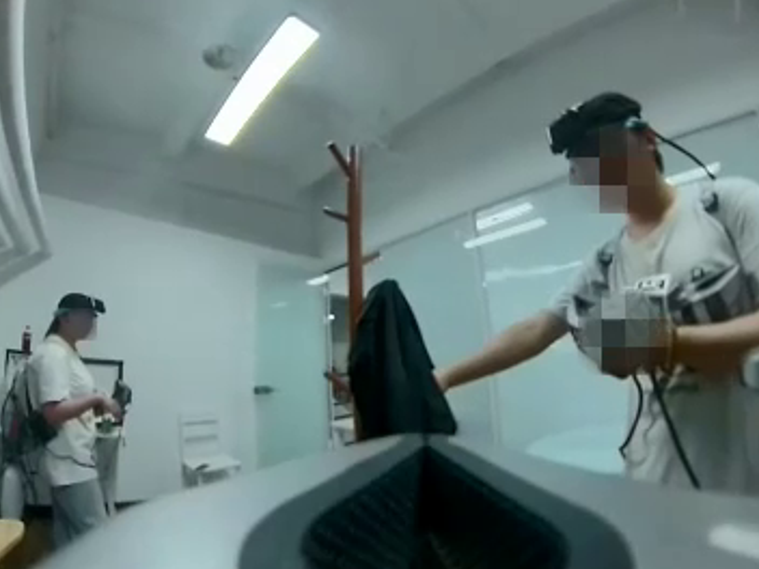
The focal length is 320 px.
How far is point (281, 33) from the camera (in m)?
1.424
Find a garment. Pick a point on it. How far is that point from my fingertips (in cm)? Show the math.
Where the fingertips would meet: at (437, 435), depth ≈ 11.0 cm
Garment: at (393, 367), depth ≈ 57.2 cm
Forward = object depth − fingertip depth = 57.2 − 11.0 = 46.2 cm
Right of the fingertips ≈ -4.7 cm
Down from the fingertips ≈ 9.2 cm
Distance = √(forward² + right² + down²) = √(46.2² + (-4.7)² + 9.2²) = 47.3 cm
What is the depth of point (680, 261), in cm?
53.1
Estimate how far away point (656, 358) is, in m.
0.464
